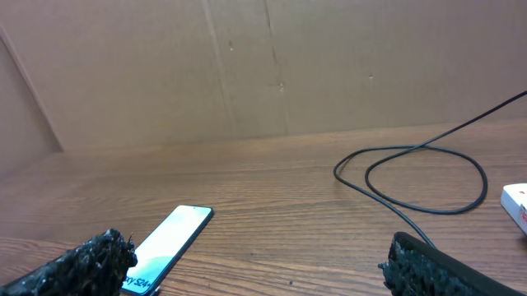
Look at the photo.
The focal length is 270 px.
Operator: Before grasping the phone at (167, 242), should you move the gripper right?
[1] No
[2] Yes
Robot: 1
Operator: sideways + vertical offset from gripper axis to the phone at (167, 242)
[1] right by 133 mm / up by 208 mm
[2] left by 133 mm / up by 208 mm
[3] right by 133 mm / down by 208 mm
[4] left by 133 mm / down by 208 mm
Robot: 4
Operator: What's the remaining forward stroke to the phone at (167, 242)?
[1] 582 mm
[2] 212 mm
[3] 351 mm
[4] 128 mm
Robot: 2
